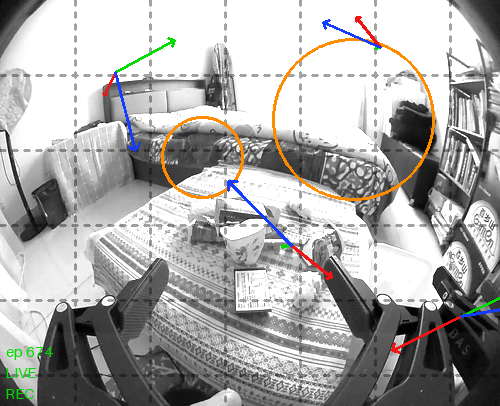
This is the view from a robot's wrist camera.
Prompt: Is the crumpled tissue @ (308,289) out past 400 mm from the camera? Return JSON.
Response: {"answer": false}

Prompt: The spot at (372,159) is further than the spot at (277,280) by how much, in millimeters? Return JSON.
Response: {"answer_mm": 340}

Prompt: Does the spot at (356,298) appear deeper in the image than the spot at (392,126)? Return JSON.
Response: {"answer": false}

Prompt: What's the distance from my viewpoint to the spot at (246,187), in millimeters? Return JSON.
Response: {"answer_mm": 626}

